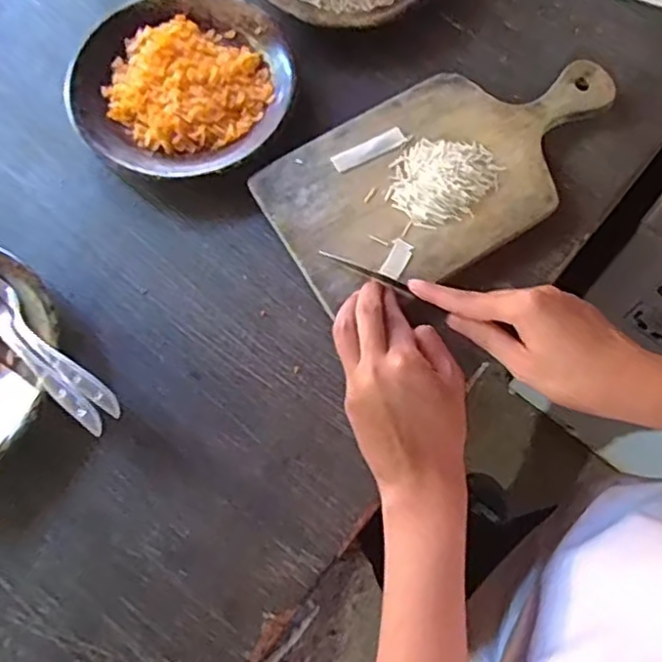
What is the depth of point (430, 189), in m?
0.524
